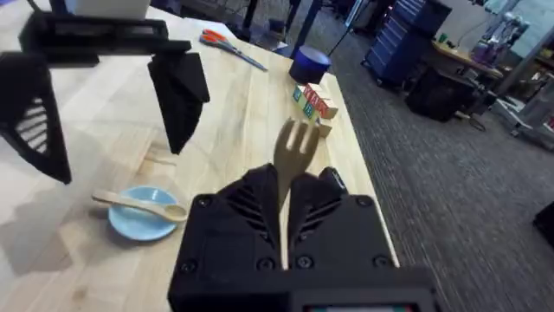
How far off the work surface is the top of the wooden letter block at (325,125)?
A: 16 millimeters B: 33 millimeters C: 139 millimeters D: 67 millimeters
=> B
